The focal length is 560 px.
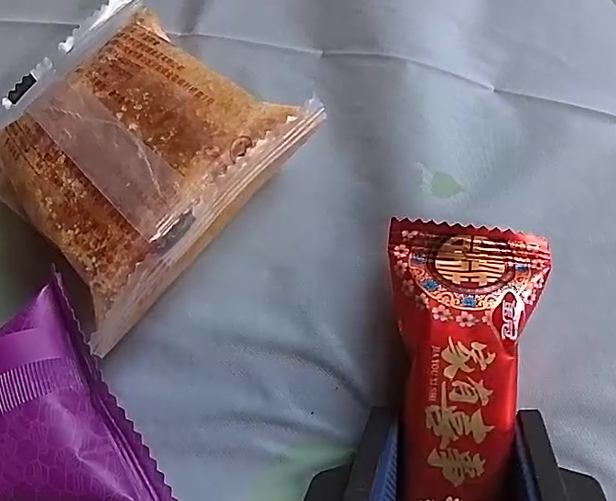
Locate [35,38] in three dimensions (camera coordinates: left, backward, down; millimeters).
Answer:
(101, -173, -73)

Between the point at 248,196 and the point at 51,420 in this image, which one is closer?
the point at 51,420

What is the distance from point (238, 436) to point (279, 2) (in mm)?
125

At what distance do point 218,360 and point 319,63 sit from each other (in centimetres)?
8.5

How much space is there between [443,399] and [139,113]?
96 millimetres

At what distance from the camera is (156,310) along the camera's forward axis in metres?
0.134

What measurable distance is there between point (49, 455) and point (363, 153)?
0.335 feet

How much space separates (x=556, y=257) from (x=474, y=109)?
46 mm

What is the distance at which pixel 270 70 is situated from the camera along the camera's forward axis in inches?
6.10

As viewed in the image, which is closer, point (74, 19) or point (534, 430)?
point (534, 430)

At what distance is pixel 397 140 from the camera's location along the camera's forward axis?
0.143 m

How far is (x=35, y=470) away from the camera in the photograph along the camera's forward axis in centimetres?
9.8

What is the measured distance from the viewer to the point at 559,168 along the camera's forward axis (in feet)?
0.443

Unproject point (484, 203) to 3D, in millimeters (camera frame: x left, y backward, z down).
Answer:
(-43, -134, -12)

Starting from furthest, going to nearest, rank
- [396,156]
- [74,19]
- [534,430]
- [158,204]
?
[74,19], [396,156], [158,204], [534,430]

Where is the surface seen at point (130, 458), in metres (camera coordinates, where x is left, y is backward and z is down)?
(0.038, -0.105, 0.040)

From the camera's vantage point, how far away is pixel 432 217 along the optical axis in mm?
134

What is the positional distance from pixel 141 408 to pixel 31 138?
2.88 inches

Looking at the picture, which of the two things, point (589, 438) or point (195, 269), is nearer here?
point (589, 438)

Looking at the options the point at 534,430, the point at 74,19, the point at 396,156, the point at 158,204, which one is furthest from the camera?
the point at 74,19

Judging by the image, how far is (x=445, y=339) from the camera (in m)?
0.109

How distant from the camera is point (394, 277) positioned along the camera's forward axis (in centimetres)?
12.2

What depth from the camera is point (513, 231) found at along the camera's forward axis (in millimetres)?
118
